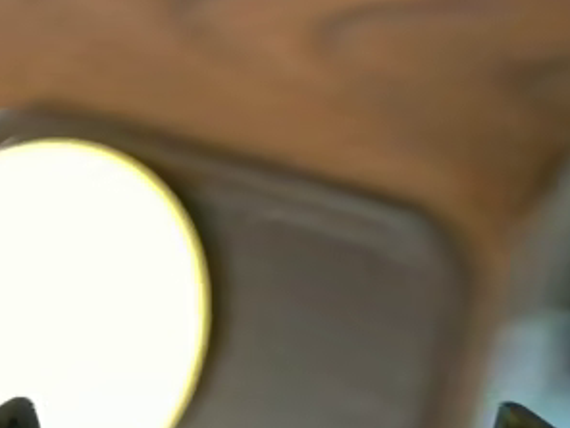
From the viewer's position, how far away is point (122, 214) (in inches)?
12.54

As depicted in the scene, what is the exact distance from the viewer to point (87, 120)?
0.348 metres

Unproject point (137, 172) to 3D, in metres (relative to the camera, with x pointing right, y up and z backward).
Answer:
(-0.075, 0.021, -0.315)

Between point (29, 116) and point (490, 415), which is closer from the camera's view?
point (490, 415)

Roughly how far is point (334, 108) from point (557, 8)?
12.3 centimetres

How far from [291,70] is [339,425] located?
18.2 cm

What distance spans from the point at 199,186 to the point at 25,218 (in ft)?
0.316

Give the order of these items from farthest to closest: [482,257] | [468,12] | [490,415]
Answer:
[468,12] → [482,257] → [490,415]

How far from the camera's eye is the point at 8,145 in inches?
13.65

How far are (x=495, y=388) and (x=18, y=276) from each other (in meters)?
0.240

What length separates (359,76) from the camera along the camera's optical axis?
331 millimetres

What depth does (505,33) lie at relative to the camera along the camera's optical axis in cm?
32.4

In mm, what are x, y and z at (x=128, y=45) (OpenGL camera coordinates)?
(-91, 97, -358)

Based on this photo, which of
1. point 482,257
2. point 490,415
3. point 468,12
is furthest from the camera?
point 468,12

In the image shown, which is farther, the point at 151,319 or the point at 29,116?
the point at 29,116

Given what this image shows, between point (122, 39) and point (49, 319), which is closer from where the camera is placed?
point (49, 319)

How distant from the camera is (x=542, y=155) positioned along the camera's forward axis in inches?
11.95

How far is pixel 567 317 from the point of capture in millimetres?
197

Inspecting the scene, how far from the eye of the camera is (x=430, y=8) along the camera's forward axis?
13.19 inches

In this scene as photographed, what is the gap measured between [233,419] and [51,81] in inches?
8.56

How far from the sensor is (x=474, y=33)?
0.327m

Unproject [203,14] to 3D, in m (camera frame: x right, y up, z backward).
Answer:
(-0.047, 0.113, -0.356)
